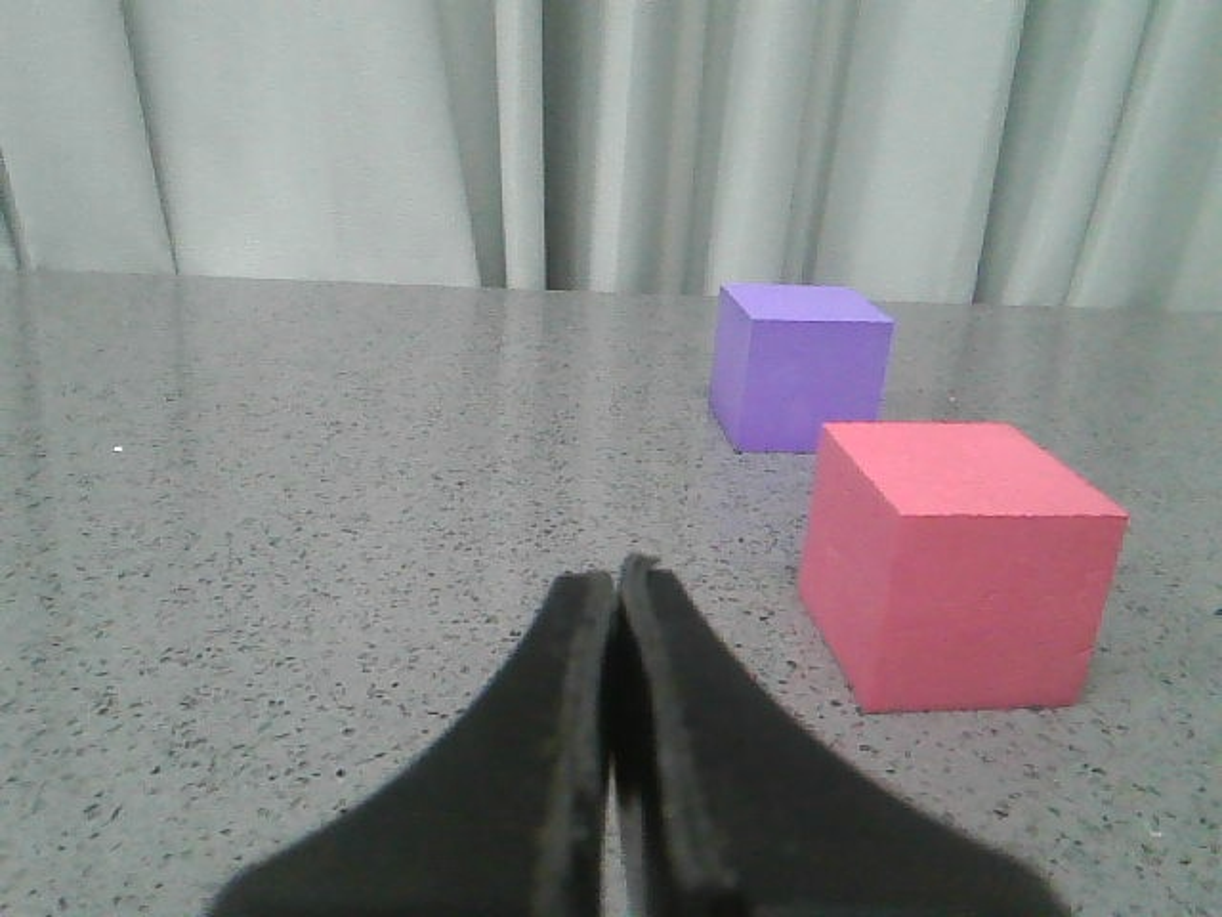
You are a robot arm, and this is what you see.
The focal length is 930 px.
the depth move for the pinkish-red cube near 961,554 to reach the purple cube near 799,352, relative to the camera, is farther
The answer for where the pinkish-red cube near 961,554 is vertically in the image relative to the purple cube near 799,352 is down.
